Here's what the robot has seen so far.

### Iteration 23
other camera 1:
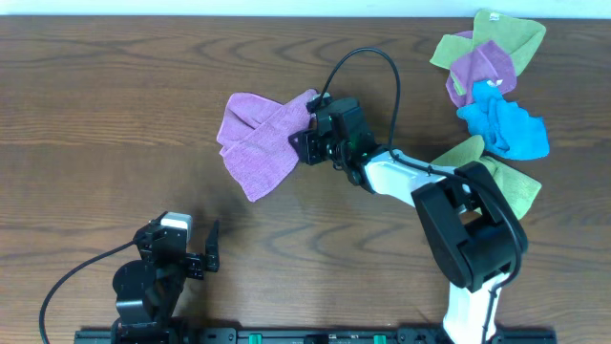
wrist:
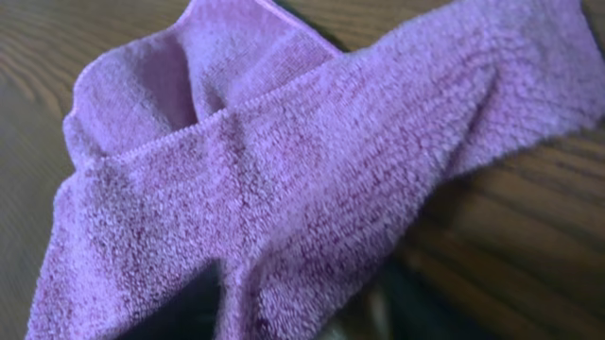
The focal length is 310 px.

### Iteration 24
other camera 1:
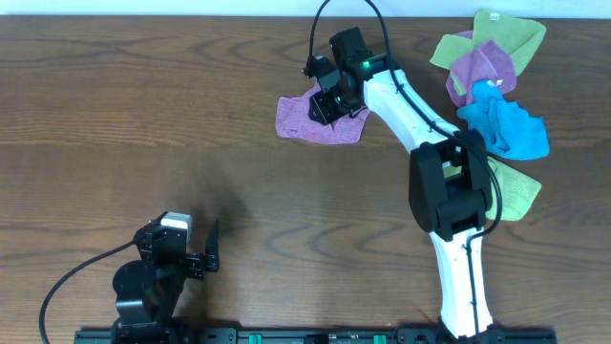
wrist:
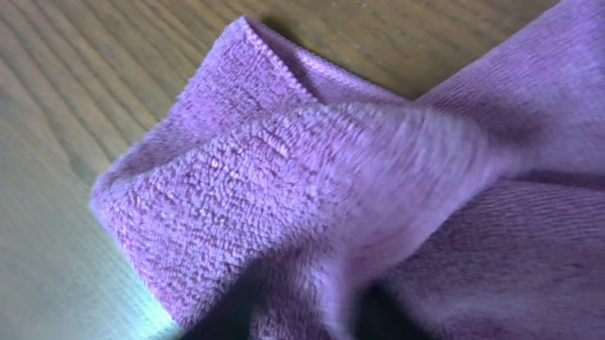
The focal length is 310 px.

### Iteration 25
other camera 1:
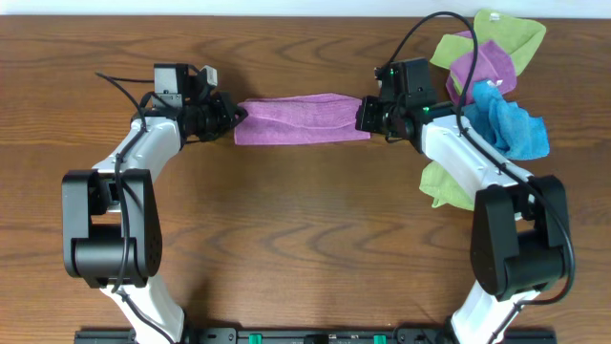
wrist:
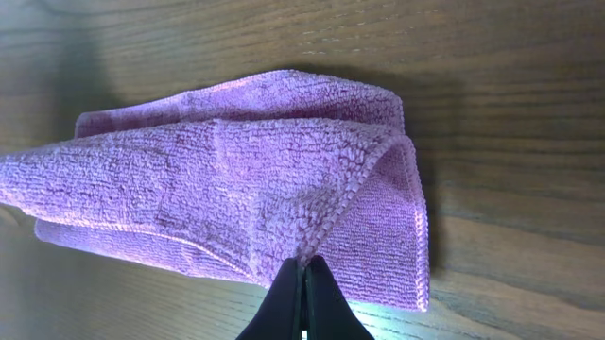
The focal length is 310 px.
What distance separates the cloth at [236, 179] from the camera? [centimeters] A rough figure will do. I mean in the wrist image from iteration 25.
~17 cm
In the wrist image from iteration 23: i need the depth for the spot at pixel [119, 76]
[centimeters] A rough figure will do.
~17 cm
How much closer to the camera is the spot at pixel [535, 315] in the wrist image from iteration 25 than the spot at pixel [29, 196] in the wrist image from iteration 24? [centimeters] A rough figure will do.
5 cm
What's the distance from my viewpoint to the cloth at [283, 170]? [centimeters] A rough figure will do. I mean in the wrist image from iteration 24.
~10 cm
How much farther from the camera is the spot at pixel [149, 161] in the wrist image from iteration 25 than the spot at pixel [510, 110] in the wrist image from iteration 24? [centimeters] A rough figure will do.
9 cm
